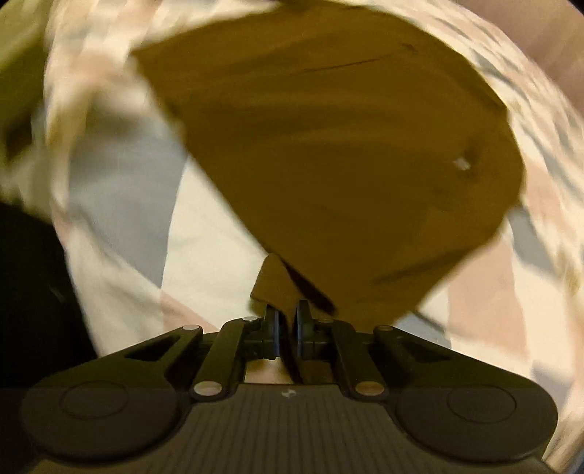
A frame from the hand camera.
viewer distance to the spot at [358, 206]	21.2 centimetres.
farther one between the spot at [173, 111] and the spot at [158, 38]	The spot at [158, 38].
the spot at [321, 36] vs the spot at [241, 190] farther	The spot at [321, 36].
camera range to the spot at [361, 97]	25.4 centimetres.
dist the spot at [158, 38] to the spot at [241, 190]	31.4 centimetres.
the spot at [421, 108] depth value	27.7 centimetres.
